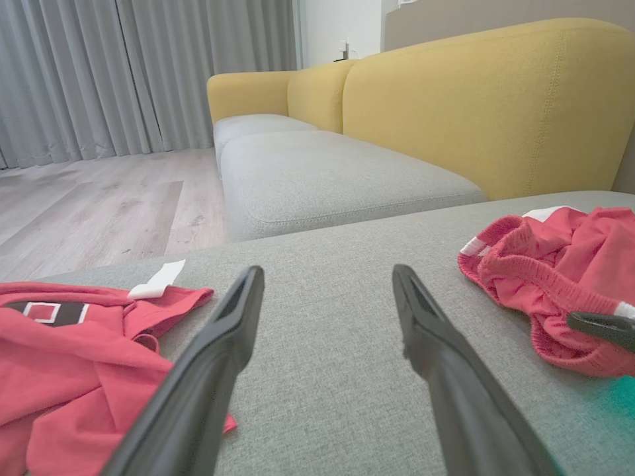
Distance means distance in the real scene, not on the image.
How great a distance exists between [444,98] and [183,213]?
1272 millimetres

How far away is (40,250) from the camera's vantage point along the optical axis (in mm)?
1323

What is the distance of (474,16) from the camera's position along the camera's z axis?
111.6 centimetres

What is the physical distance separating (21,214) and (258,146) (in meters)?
1.537

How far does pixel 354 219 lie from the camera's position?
0.627 m

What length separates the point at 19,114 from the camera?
2828 millimetres

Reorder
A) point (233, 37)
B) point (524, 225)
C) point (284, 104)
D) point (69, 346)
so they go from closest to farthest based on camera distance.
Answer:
point (69, 346), point (524, 225), point (284, 104), point (233, 37)

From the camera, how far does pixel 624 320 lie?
16.4 centimetres

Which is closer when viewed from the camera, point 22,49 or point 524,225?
point 524,225

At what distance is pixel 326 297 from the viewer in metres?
0.283

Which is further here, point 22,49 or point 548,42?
point 22,49

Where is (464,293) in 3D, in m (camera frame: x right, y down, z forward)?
(0.129, 0.048, 0.276)

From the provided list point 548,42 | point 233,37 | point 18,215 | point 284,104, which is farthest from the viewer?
point 233,37

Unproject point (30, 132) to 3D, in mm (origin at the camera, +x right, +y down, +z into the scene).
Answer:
(-2573, -948, 2908)

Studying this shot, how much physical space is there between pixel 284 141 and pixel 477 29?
2.563 feet

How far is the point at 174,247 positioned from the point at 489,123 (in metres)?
1.132

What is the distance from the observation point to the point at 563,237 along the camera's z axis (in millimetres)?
256

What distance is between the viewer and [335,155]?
0.926 metres

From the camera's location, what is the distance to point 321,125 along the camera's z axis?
1860 mm

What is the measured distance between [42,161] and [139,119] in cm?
96.5

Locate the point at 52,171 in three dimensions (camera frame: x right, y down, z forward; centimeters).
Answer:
(-219.7, -55.3, 270.4)

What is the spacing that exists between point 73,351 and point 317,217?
0.458 metres

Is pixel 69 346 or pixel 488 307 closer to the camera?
pixel 69 346
